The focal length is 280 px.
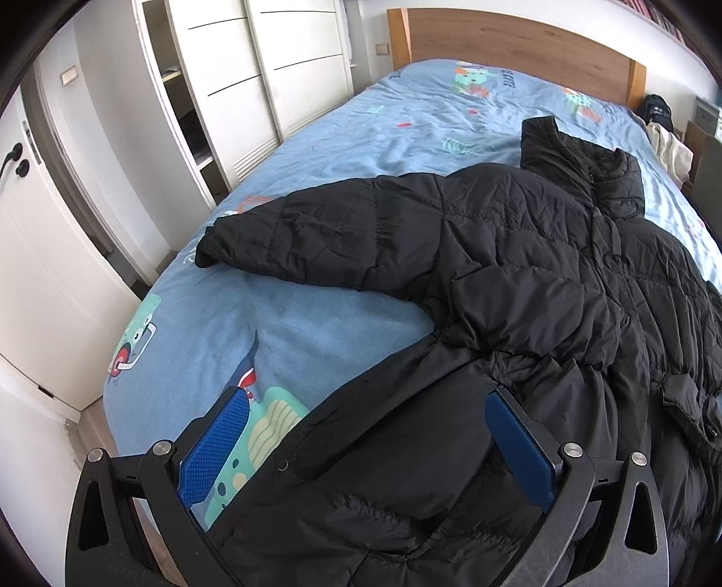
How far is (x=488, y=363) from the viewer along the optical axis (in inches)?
7.95

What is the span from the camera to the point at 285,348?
297mm

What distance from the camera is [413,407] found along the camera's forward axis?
0.626 feet

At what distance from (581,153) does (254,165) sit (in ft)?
3.715

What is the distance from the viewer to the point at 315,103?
1.121 metres

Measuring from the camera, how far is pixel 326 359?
28.0 cm

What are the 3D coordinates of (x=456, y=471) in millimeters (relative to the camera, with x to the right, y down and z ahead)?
(60, 109, 154)

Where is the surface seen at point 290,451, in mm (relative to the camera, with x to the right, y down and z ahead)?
(-62, 118, 201)

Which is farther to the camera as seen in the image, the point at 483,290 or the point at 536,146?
the point at 536,146

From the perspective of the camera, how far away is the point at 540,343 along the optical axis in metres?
0.195

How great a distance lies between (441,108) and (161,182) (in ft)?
3.430

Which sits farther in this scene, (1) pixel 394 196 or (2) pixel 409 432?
(1) pixel 394 196

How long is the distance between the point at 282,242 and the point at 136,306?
31.57 inches

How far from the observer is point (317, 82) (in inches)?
41.58

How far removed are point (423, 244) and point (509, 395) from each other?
0.734 ft

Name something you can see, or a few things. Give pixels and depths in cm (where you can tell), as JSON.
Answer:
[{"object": "blue cartoon-print sheet", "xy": [361, 135], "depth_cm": 61.9}, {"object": "black puffer jacket", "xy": [518, 270], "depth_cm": 23.5}, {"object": "wooden headboard", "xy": [518, 40]}, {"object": "door", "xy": [45, 270]}]

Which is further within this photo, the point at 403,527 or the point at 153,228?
the point at 153,228

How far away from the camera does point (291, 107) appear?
3.259 ft
